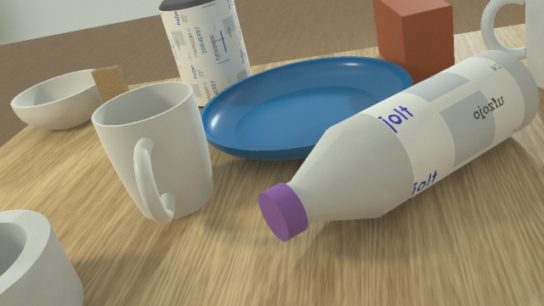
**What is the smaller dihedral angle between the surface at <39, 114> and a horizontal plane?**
82 degrees

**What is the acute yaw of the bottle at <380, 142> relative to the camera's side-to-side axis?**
32 degrees

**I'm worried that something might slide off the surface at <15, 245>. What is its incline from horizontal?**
90 degrees

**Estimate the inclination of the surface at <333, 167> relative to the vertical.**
51 degrees

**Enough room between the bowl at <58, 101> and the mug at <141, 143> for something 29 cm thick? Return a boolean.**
false

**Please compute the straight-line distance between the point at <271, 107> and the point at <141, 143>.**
20 cm

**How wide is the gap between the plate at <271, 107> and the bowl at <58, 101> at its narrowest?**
15 cm

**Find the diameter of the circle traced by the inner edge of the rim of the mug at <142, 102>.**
7 cm

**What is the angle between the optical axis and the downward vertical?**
62 degrees

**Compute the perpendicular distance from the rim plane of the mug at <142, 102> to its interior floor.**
8 cm

